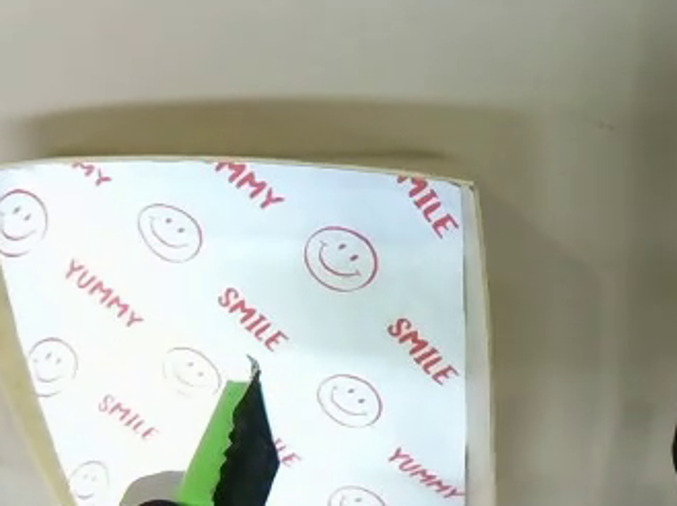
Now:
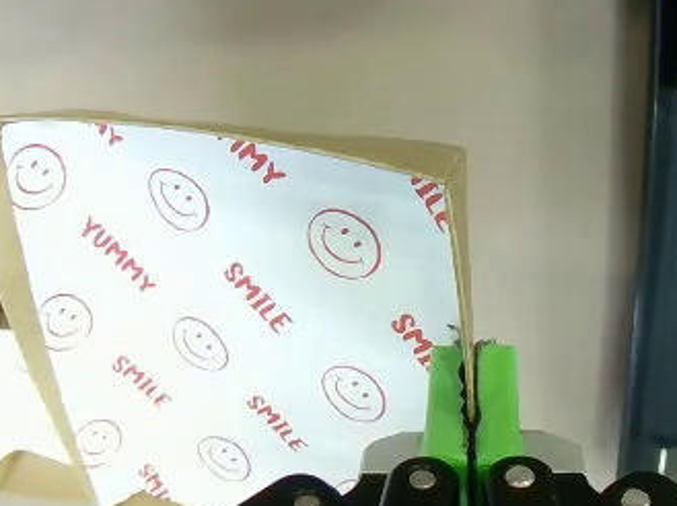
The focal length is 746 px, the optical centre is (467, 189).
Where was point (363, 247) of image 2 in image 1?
moved
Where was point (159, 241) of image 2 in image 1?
moved
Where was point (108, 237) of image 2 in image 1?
moved
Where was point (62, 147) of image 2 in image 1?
moved
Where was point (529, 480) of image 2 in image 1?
on the gripper
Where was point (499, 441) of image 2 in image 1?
on the gripper
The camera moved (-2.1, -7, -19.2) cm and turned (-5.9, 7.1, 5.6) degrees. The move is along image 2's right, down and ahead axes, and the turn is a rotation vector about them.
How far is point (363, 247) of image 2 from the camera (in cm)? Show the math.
Same point in image 1: it moved, so can't triangulate
Depth by eye ≈ 13.7 cm
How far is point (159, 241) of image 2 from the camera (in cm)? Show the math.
Same point in image 1: it moved, so can't triangulate
Depth by eye ≈ 14.1 cm
